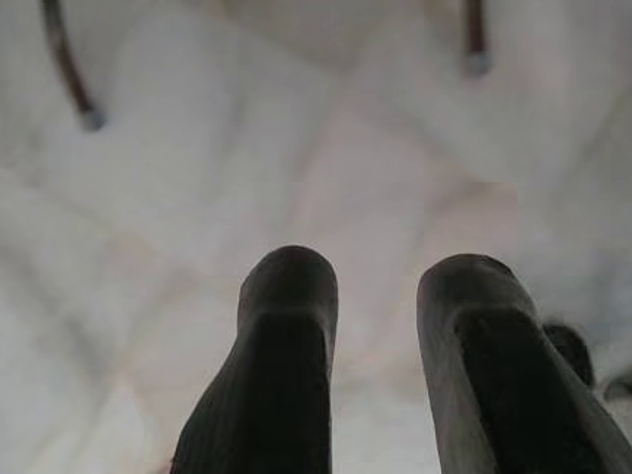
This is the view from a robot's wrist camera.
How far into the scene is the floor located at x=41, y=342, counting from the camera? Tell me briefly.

Its depth is about 74.9 centimetres.

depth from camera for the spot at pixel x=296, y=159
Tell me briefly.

The depth is 67.6 centimetres.

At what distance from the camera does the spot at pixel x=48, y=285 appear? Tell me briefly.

Close to 74.8 centimetres.

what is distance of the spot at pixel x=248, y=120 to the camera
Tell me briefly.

Roughly 69.5 centimetres from the viewpoint.

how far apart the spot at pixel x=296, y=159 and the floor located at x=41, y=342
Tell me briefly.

The distance is about 39.6 centimetres.

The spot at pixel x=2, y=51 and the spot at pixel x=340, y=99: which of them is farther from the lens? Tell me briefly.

The farther one is the spot at pixel x=2, y=51.

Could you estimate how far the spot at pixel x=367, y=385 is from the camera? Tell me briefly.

Approximately 64.9 centimetres.

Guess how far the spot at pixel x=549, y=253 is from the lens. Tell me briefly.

Looks like 60.5 centimetres.

